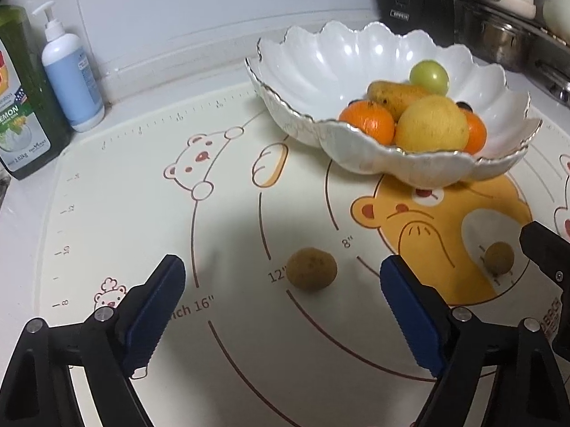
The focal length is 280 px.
(1) With the gripper camera view in mind, would the small round brownish-yellow fruit located at column 311, row 270 be wider than 10 mm? (yes/no)
Solution: yes
(2) Down or up in the picture: which way must the small round brownish-yellow fruit located at column 311, row 270 go to end up at the white scalloped bowl located at column 306, row 77?
Solution: up
(3) In comparison to the white scalloped bowl located at column 306, row 77, how is the small round brownish-yellow fruit located at column 311, row 270 placed relative to the camera: closer or farther?
Solution: closer
